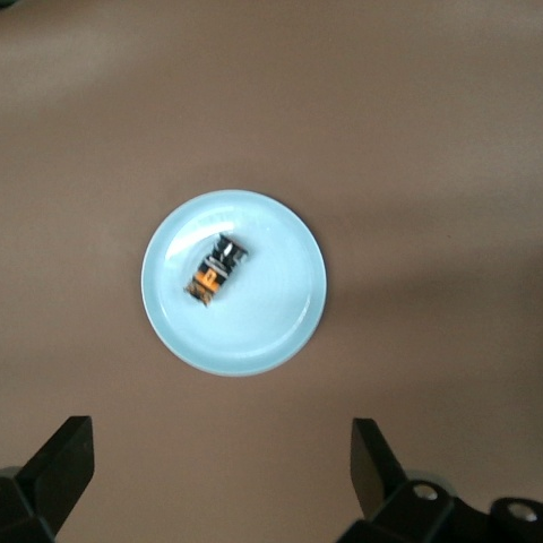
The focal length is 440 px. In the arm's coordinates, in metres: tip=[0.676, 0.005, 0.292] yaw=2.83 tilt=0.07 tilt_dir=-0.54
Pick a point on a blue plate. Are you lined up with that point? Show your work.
Blue plate: pixel (265, 311)
Going straight down, the gripper lands at: (260, 315)
Gap right in the picture: about 0.005 m
Gap up in the picture: about 0.005 m
Picture right, in the arm's axes = (cos(yaw), sin(yaw)) = (cos(2.83), sin(2.83)) = (-0.952, 0.307)
Picture up, in the arm's axes = (-sin(yaw), cos(yaw)) = (-0.307, -0.952)
Move = gap right * picture right + gap up * picture up = 0.005 * (-0.952, 0.307) + 0.005 * (-0.307, -0.952) = (-0.006, -0.003) m
Goal = tip + move = (0.676, 0.005) + (-0.006, -0.003) = (0.670, 0.002) m
Distance to move = sqrt((-0.006)^2 + (-0.003)^2) = 0.007 m
Lined up (within 0.02 m)? 0.007 < 0.02, so yes
